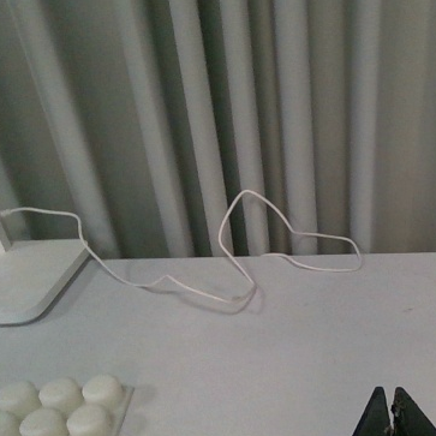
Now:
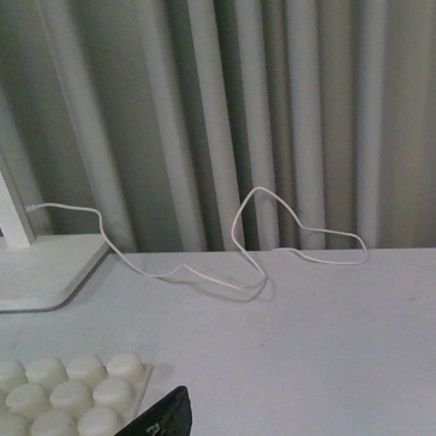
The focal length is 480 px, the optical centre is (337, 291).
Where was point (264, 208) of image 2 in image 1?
[253, 211]
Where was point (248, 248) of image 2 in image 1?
[236, 252]
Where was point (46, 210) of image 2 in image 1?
[21, 214]
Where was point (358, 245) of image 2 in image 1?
[352, 250]
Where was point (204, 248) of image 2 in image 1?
[190, 252]
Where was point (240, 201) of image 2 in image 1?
[228, 204]
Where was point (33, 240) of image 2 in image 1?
[8, 247]
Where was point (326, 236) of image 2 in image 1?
[318, 240]
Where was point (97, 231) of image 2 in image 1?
[76, 236]
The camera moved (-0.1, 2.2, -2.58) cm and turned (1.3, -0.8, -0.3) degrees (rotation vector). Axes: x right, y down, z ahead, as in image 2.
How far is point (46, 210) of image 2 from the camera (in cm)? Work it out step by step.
Same point in image 1: (21, 214)
Lens distortion: too large to triangulate
Estimated depth ≈ 61.9 cm
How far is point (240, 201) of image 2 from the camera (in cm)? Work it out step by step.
Same point in image 1: (228, 204)
Lens distortion: small
With the camera's turn undone = (228, 204) rotated by (-1.3, 0.8, 0.3) degrees = (236, 215)
Parallax in y = 215 - 201 = 14 px
Pixels from centre = 215 - 291 = -76 px
Depth = (focal length · move down - pixels from centre · move ahead) / parallax = (480 · 2.2 - (-76) · (-2.58)) / 14 = (1056 - 196.08) / 14 = 859.92 / 14 = 61.4 cm
